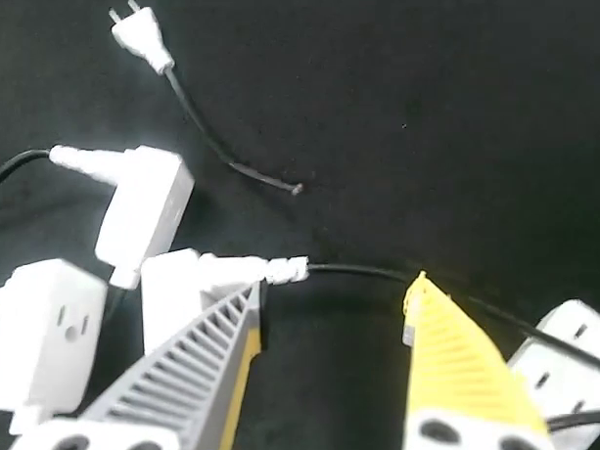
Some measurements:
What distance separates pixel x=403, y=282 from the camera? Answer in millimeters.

~181 millimeters

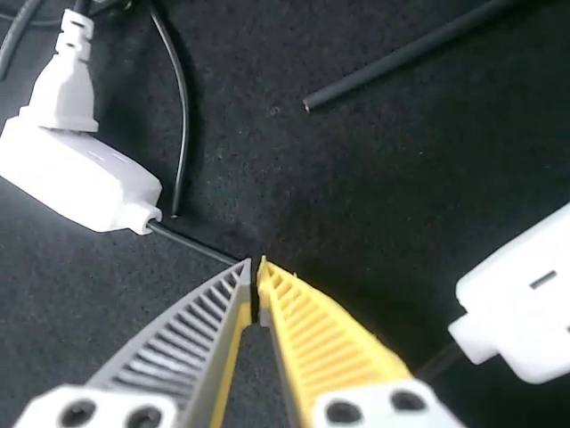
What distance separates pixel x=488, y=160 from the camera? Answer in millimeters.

~116 millimeters

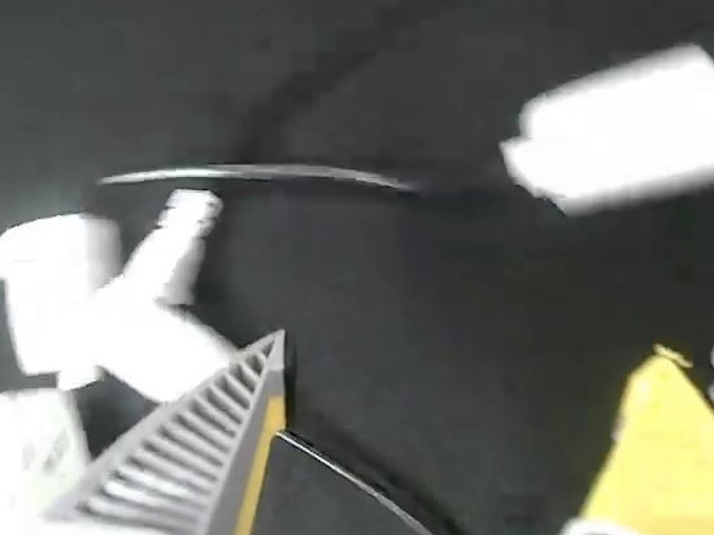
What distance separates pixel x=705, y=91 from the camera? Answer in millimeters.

~163 millimeters

